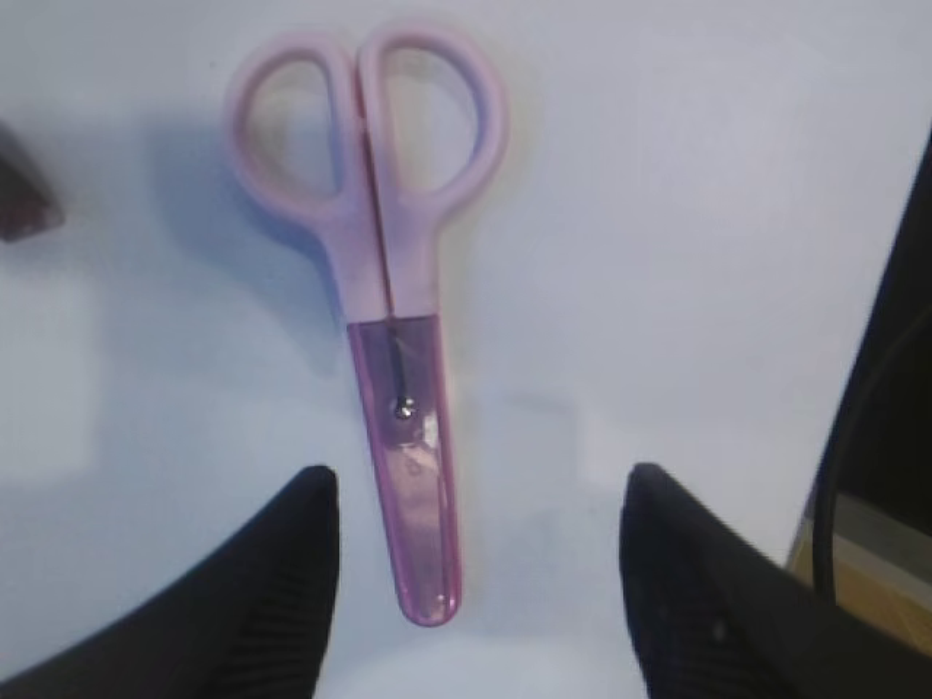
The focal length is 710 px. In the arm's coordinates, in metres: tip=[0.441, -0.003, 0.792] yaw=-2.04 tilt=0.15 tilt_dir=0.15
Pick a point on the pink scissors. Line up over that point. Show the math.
Pink scissors: pixel (382, 291)
Going straight down, the gripper lands at: (491, 439)
Offset right in the image ≈ -0.023 m
Offset up in the image ≈ 0.031 m
Image right, in the arm's axes = (cos(yaw), sin(yaw)) = (cos(-2.04), sin(-2.04)) = (-0.452, -0.892)
Image up, in the arm's axes = (-sin(yaw), cos(yaw)) = (0.892, -0.452)
Move = offset right · image right + offset up · image up = -0.023 · (-0.452, -0.892) + 0.031 · (0.892, -0.452) = (0.038, 0.007) m
Target = tip + move = (0.441, -0.003) + (0.038, 0.007) = (0.479, 0.004) m
Distance to move = √(0.038² + 0.007²) = 0.039 m
Lined up to begin with (within 0.02 m)? 0.039 ≥ 0.02, so no
